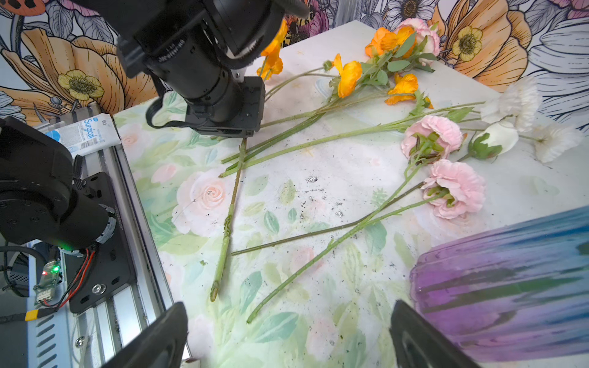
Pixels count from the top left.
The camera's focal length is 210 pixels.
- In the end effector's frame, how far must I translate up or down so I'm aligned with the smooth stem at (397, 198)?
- It's 5.9cm down in the gripper's frame.
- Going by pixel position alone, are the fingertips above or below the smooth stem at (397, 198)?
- The fingertips appear below the smooth stem at (397, 198) in the picture.
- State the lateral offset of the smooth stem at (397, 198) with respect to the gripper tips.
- About 17.0cm to the right, I think.
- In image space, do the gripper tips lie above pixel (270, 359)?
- Yep.
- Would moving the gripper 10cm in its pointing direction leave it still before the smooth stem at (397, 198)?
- yep
